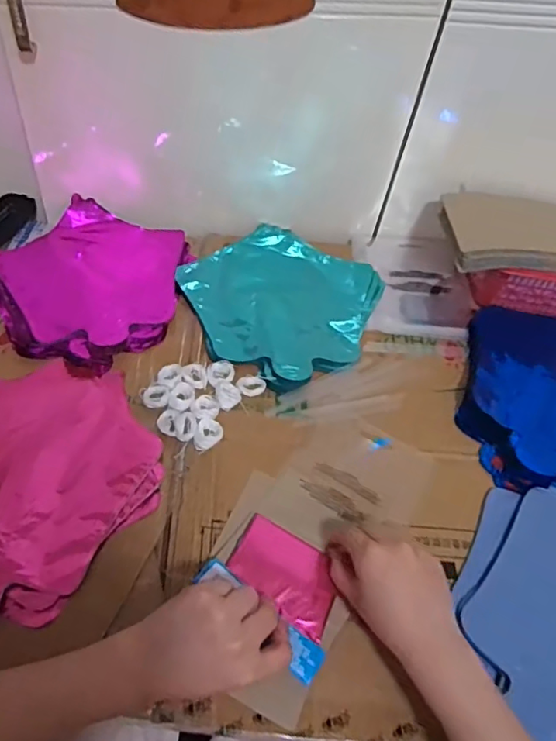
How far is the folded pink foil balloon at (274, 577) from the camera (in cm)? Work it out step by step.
Opposite edges: (236, 542), (332, 606)
Physical size ≈ 9.7 cm
Size in the image = √((332 − 236)² + (606 − 542)²) = 115 px
Focal length ≈ 560 px
Distance from the camera = focal length × physical size ÷ size in the image = 560 × 9.7 ÷ 115 = 47.2 cm
